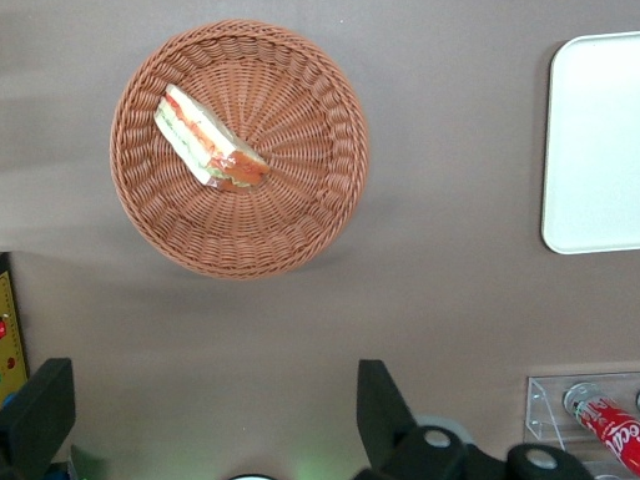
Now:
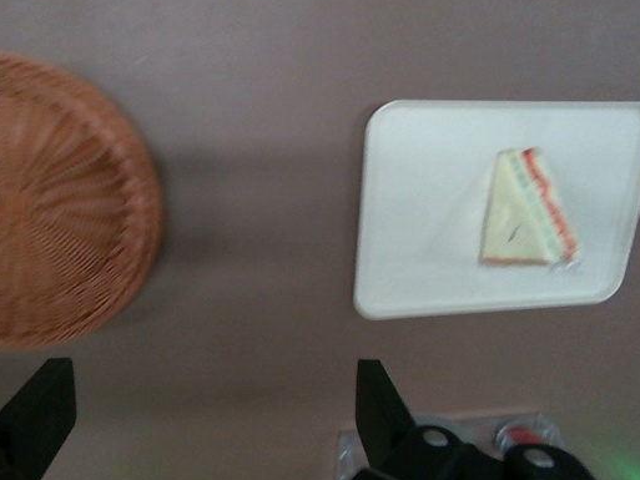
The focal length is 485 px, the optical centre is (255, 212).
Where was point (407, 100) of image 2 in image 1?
[590, 35]
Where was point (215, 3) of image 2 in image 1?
out of view
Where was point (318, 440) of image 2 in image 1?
[506, 384]
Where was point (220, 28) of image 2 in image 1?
out of view
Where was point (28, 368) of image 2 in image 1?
[240, 305]
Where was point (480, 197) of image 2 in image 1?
out of view
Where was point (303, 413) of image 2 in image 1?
[491, 354]
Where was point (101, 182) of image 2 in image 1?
[310, 130]
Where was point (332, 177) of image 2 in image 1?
[517, 116]
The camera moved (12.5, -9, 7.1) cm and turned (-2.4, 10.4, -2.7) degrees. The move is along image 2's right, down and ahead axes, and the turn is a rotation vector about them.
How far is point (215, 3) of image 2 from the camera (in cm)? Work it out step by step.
In image 1: out of view, so can't triangulate
Depth by eye ≈ 48.7 cm
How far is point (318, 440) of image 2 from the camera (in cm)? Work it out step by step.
In image 1: (506, 384)
Lens distortion: small
Corrected for the turn = (506, 384) rotated by (2.4, -10.4, 2.7) degrees = (393, 359)
Disparity in y = 359 - 440 = -81 px
Pixels from centre = 359 - 212 = 147 px
Depth = (focal length · move down - pixels from centre · move ahead) / disparity = (485 · (-9) - 147 · 7.1) / (-81) = (-4365 - 1043.7) / (-81) = -5408.7 / (-81) = 66.8 cm
